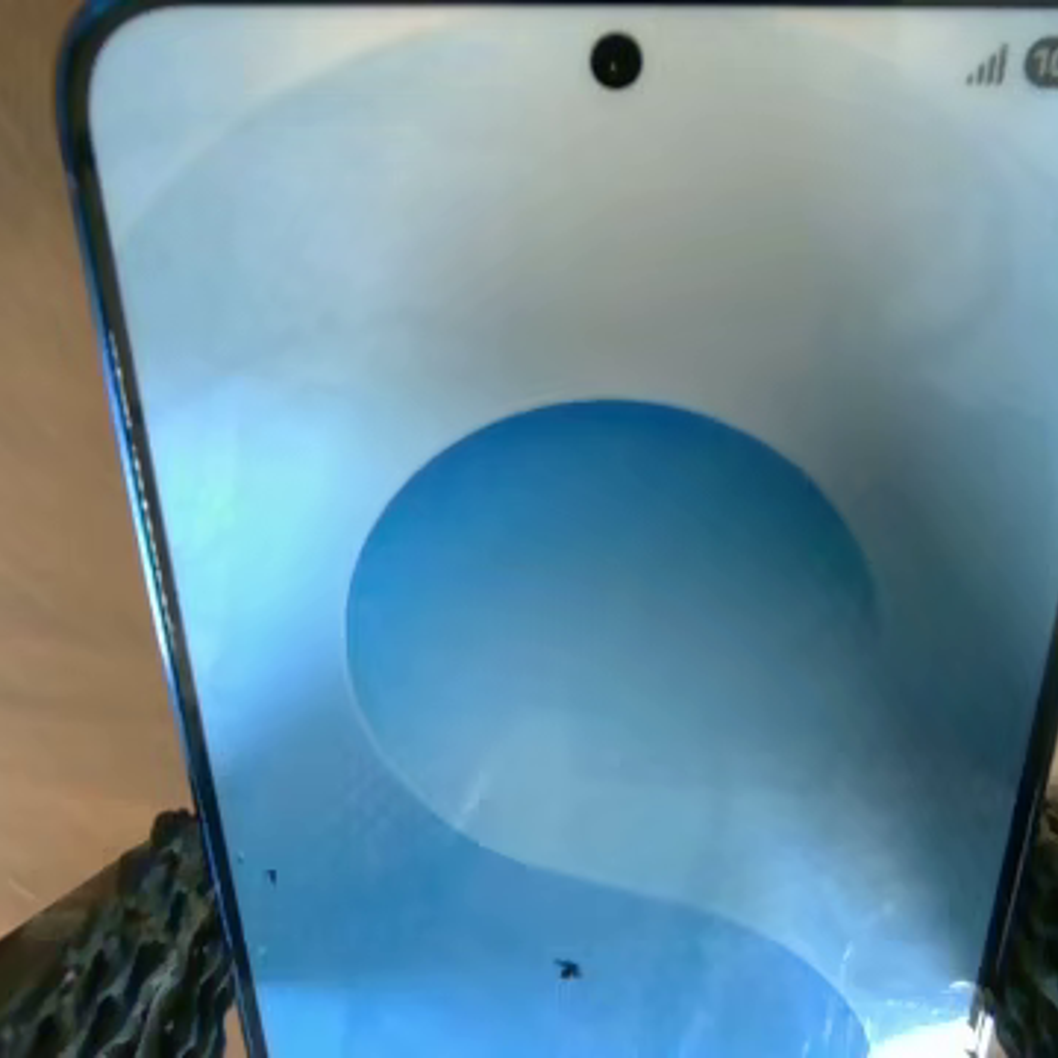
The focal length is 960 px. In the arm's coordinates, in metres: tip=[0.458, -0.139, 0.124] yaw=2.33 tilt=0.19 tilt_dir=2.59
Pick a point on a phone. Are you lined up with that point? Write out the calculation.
Phone: at (624, 304)
Spot straight below the gripper: (612, 868)
Gap right in the picture ≈ -0.001 m
Gap up in the picture ≈ 0.057 m
Picture right, in the arm's axes = (cos(yaw), sin(yaw)) = (cos(2.33), sin(2.33)) = (-0.688, 0.725)
Picture up, in the arm's axes = (-sin(yaw), cos(yaw)) = (-0.725, -0.688)
Move = gap right × picture right + gap up × picture up = -0.001 × (-0.688, 0.725) + 0.057 × (-0.725, -0.688) = (-0.041, -0.040) m
New position = tip + move = (0.458, -0.139) + (-0.041, -0.040) = (0.417, -0.179) m
Length of the move = √((-0.041)² + (-0.040)²) = 0.057 m
Lined up (within 0.02 m)? 0.057 ≥ 0.02, so no
